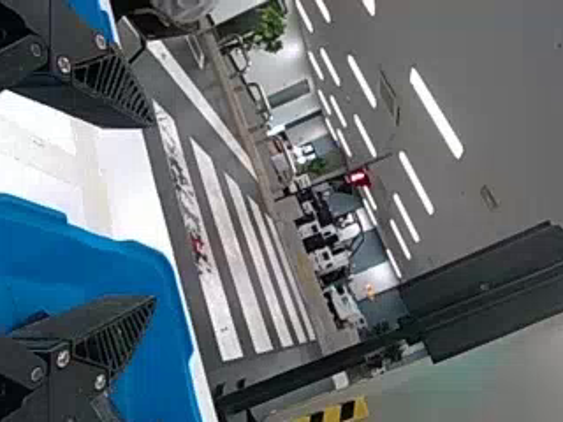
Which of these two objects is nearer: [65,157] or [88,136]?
[65,157]

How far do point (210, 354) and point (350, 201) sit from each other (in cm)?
698.6

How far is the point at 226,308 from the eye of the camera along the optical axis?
9.709ft

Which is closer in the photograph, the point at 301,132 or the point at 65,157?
the point at 65,157

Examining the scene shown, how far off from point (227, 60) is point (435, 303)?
7351mm

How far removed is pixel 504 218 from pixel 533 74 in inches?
74.89

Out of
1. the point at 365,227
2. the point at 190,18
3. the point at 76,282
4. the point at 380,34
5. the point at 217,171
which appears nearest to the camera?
the point at 76,282

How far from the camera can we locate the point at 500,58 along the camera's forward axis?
290.5 cm

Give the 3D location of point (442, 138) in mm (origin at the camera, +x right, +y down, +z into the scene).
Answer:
(2035, -925, 4791)

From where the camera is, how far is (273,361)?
3.560 m

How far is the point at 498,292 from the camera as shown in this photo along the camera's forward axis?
4.736ft

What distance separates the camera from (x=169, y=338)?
0.412 meters

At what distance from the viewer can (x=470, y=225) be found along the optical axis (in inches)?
202.51

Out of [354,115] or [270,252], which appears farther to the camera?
[354,115]

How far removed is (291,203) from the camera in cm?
742.6

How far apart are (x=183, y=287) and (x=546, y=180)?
289.2 cm

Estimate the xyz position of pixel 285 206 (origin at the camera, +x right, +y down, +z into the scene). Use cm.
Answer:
(8.6, -8.6, 740.8)

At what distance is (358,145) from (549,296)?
676.2 cm

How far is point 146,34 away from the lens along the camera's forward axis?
7.712 feet

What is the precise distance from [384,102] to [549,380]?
527.4cm

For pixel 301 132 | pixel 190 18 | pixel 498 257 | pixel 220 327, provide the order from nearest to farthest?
1. pixel 498 257
2. pixel 190 18
3. pixel 220 327
4. pixel 301 132

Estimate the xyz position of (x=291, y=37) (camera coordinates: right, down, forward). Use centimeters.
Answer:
(19.7, -351.7, 770.4)

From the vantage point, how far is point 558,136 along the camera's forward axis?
8.664 feet
